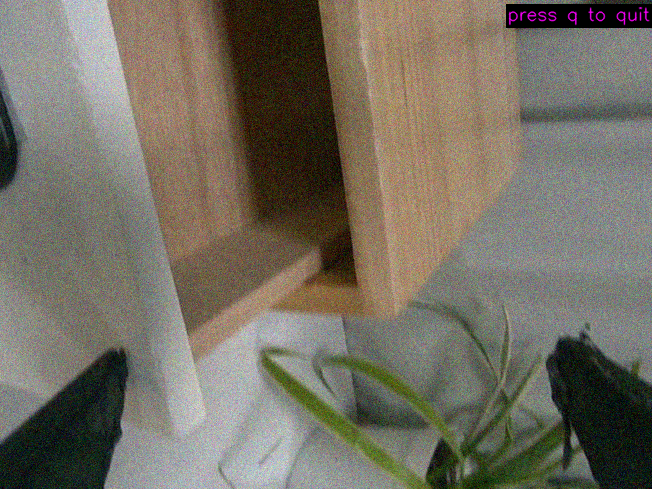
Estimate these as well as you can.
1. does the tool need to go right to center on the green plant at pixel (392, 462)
yes
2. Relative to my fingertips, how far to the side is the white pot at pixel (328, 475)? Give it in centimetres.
right by 3.9 cm
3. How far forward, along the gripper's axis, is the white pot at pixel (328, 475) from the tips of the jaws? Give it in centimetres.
22.2 cm
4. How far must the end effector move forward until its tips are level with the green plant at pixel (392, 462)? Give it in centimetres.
18.0 cm
